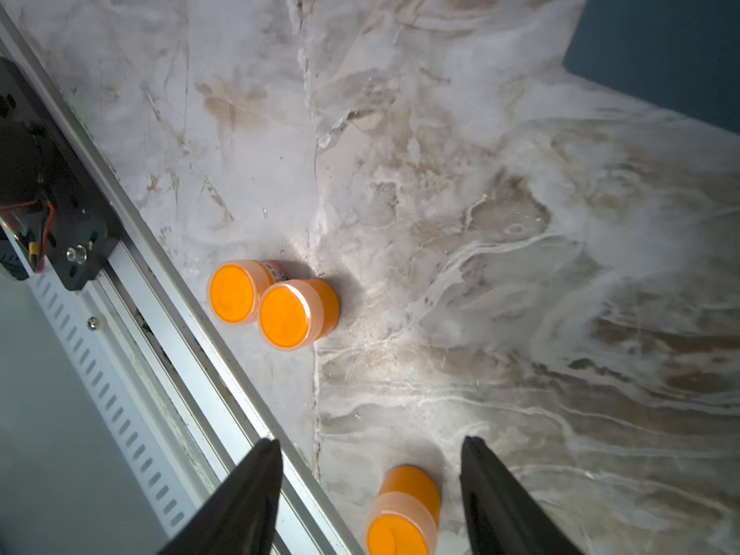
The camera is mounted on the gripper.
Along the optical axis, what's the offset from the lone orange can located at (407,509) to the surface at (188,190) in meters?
Roughly 0.073 m farther from the camera.

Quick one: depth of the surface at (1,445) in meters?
It's 0.301 m away.

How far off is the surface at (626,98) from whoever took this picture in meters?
0.136 m from the camera.

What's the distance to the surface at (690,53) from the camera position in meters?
Around 0.128 m.

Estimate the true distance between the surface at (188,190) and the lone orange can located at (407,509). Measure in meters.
It's about 0.226 m.

